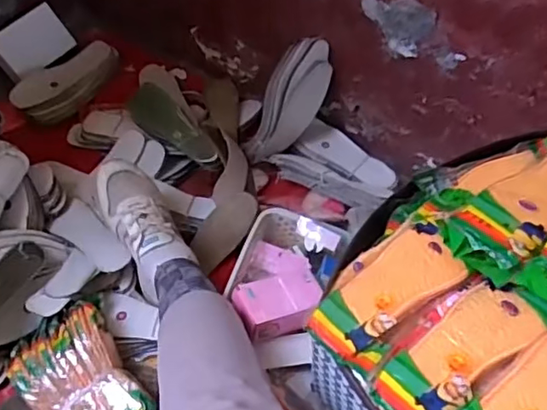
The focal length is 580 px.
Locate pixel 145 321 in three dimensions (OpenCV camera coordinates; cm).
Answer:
(-19.1, 17.4, 85.5)

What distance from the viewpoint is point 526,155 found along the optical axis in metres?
0.676

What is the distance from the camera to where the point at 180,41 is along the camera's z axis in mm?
1202

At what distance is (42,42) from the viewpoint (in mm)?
1175

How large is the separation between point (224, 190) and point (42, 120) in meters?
0.452

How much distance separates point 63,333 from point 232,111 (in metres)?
0.539

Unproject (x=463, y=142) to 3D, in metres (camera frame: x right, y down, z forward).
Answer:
(0.312, -0.103, 0.971)

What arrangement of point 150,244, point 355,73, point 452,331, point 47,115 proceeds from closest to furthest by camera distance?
1. point 452,331
2. point 150,244
3. point 355,73
4. point 47,115

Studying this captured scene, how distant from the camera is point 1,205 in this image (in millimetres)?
849

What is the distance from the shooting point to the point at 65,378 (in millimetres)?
742

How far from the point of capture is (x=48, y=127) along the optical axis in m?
1.129

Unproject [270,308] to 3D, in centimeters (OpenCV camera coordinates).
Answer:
(-0.3, 13.2, 74.3)

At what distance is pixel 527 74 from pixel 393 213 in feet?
1.101

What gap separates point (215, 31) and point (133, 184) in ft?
1.399

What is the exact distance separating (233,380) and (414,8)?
595 millimetres

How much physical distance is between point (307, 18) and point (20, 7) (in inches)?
23.23

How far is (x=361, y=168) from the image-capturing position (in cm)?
103.6

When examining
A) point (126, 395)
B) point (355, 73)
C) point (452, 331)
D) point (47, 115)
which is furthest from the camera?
point (47, 115)

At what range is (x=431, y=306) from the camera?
1.853 feet

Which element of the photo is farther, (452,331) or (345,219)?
(345,219)

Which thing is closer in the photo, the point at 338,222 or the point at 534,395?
the point at 534,395

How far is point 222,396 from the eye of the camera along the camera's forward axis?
53.4 centimetres

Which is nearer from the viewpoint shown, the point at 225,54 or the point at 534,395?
the point at 534,395
